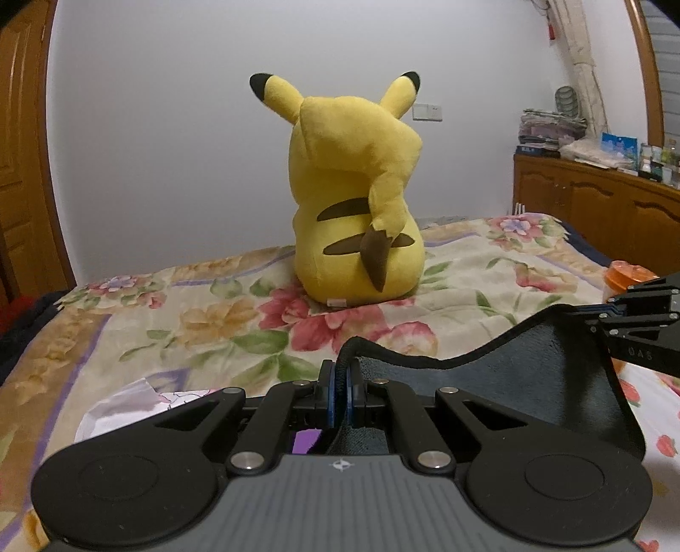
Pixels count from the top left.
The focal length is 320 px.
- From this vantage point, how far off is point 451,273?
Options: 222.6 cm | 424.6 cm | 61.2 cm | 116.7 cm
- 61.2 cm
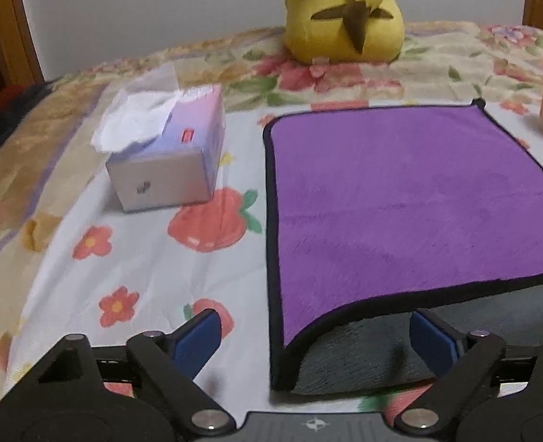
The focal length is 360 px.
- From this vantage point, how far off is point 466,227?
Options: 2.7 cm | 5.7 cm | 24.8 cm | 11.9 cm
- 24.8 cm
